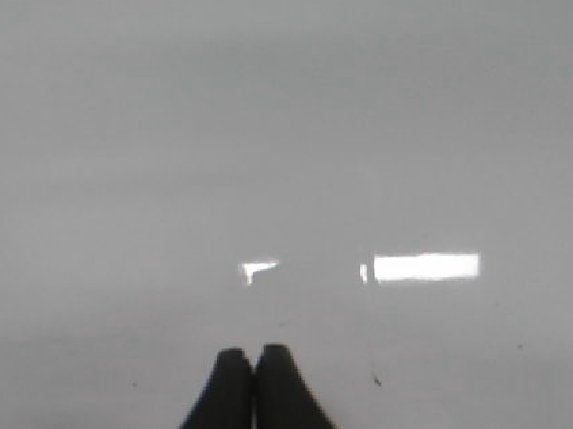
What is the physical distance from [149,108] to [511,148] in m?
0.102

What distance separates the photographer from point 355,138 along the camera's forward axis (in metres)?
0.187

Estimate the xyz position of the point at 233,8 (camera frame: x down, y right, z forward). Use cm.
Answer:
(-6.0, -1.5, 19.3)

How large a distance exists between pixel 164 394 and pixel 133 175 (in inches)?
2.40

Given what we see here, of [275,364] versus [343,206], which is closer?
[275,364]

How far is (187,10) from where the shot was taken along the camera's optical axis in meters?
0.193

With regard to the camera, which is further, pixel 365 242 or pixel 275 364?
pixel 365 242

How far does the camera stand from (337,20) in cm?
19.3

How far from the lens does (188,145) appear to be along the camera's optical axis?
18.6cm

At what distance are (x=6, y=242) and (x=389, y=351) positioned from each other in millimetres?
111

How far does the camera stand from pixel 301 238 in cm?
18.2

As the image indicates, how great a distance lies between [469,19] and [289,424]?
145 mm

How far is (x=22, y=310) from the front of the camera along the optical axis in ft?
0.599

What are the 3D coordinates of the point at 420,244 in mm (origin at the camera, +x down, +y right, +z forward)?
(8, 36, 183)

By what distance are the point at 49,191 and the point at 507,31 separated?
5.42 inches

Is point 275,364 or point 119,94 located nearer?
point 275,364

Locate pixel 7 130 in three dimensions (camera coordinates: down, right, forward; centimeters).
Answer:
(-2.4, -8.1, 19.0)

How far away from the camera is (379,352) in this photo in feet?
0.580

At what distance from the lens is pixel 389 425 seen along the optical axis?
0.571 feet

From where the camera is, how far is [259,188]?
0.602 feet

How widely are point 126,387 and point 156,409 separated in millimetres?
10
